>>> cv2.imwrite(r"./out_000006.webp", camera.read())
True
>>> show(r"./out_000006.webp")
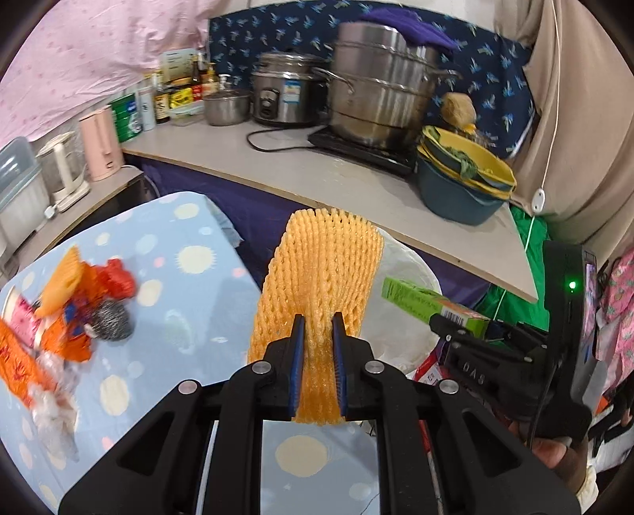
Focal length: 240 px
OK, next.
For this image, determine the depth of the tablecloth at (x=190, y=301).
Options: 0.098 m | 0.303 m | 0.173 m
0.303 m
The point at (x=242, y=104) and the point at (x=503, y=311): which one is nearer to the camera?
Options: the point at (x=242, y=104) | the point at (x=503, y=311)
the point at (x=503, y=311)
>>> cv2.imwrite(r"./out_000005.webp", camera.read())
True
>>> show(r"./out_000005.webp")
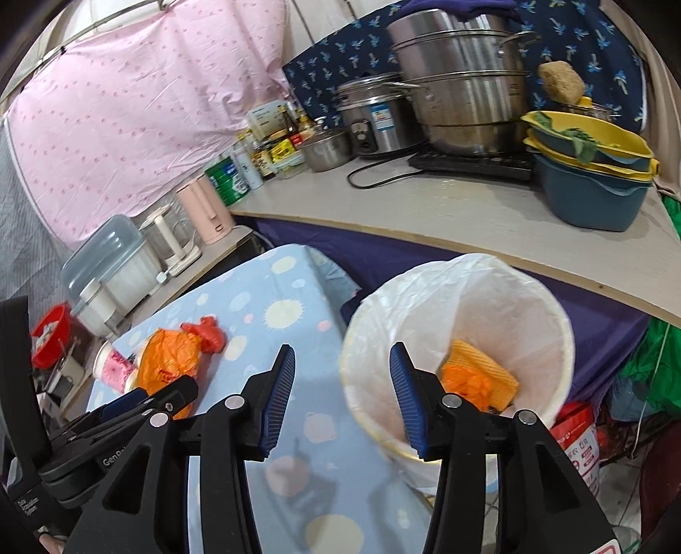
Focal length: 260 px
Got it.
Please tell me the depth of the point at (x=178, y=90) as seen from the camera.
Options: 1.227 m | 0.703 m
0.703 m
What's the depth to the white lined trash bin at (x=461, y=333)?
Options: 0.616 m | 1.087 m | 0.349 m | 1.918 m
0.349 m
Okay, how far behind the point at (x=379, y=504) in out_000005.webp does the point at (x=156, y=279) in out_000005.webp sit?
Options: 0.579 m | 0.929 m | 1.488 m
0.579 m
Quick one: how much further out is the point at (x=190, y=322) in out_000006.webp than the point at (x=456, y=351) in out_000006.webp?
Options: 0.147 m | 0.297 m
0.147 m
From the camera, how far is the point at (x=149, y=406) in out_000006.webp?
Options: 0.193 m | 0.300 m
0.193 m
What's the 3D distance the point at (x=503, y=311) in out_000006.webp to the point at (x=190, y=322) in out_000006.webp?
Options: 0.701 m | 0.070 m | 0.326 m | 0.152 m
0.701 m
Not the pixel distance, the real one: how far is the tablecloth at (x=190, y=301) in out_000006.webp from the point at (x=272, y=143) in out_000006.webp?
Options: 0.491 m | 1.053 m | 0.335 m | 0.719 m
0.491 m
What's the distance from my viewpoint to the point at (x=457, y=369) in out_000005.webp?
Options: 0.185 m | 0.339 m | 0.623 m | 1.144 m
0.339 m
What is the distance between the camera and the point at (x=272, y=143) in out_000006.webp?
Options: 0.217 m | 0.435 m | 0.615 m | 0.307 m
0.615 m
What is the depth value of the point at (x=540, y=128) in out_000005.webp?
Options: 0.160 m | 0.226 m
0.226 m
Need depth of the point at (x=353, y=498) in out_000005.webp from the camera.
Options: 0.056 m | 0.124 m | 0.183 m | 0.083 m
0.183 m
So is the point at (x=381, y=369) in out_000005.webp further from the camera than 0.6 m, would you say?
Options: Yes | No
No
